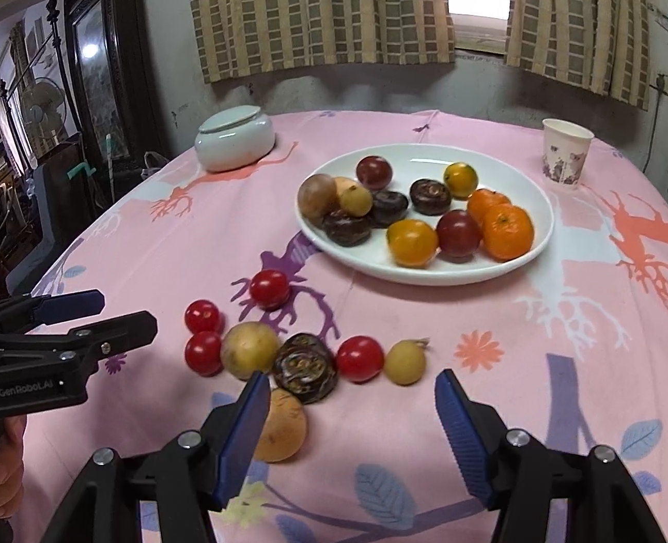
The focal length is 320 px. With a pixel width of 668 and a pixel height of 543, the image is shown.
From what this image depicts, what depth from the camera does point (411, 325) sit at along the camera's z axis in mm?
217

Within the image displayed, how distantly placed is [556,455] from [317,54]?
1065mm

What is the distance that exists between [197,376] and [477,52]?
1069 millimetres

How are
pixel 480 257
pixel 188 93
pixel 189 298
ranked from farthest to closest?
pixel 188 93, pixel 189 298, pixel 480 257

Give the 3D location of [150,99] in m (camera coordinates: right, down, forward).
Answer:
(-0.875, -0.825, 1.156)

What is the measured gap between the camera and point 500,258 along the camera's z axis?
0.759ft

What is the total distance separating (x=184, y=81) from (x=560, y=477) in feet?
5.321

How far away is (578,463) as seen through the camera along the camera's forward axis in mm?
57

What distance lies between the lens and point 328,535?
122 mm

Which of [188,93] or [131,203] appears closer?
[131,203]

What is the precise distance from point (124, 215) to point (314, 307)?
386mm

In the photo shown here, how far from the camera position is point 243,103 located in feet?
3.760

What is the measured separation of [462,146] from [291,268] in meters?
0.323

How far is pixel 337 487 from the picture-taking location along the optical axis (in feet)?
0.470

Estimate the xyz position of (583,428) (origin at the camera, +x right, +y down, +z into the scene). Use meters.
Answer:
(0.154, 0.094, 0.133)

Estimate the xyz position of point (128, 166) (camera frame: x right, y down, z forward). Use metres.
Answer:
(-1.018, -0.536, 1.270)

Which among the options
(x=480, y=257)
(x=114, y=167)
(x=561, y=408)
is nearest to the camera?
(x=561, y=408)

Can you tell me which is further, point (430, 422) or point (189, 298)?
point (189, 298)

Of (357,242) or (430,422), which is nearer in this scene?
(430,422)

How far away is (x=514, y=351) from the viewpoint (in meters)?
0.186

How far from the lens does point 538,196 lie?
275 millimetres

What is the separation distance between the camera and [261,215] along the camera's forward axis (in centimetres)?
35.5

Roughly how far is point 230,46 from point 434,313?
1149 mm
